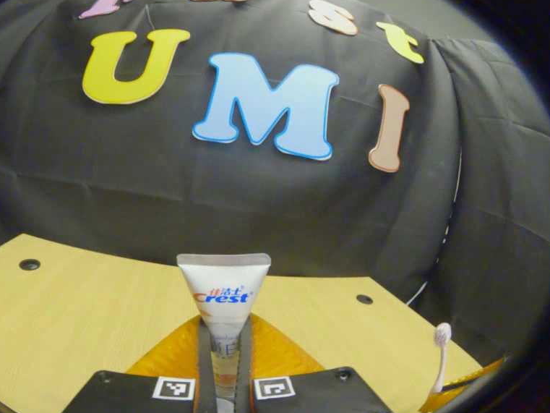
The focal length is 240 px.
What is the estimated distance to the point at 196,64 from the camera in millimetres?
451

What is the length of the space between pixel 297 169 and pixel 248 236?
233mm

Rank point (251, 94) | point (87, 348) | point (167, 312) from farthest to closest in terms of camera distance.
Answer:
point (251, 94) > point (167, 312) > point (87, 348)

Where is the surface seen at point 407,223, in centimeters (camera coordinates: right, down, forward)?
(44.8, 5.9, 68.2)

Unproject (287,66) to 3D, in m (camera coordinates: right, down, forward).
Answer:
(0.055, -0.413, 0.507)

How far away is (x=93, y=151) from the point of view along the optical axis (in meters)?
0.421

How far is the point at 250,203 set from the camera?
573mm

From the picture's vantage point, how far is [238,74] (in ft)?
1.591

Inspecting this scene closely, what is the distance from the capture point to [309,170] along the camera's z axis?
1.969 feet

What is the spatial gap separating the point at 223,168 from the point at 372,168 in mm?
429

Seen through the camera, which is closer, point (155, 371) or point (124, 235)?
point (155, 371)

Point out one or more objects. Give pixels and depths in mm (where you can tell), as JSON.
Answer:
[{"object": "white toothpaste tube", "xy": [225, 288], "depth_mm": 97}, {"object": "toothbrush", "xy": [442, 354]}]

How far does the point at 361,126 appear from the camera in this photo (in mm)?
615

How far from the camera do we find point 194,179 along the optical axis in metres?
0.519

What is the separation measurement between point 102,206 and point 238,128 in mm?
406

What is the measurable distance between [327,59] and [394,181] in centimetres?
44.5

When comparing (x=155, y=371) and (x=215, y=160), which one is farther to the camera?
(x=215, y=160)

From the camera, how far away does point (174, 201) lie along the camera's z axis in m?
0.515
